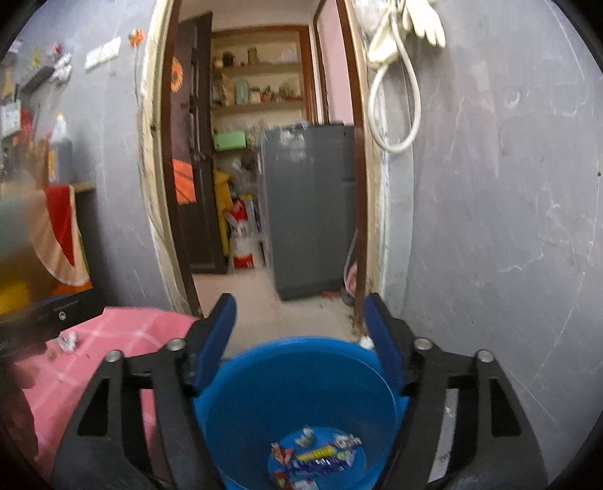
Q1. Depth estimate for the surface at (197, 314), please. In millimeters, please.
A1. 823 mm

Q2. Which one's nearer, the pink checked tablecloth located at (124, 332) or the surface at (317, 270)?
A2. the pink checked tablecloth located at (124, 332)

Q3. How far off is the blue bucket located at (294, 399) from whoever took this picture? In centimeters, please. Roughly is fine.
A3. 36 cm

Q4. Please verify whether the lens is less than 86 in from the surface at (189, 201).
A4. yep

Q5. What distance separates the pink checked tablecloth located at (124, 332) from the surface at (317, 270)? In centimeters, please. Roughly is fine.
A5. 99 cm

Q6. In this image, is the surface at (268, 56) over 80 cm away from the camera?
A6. yep

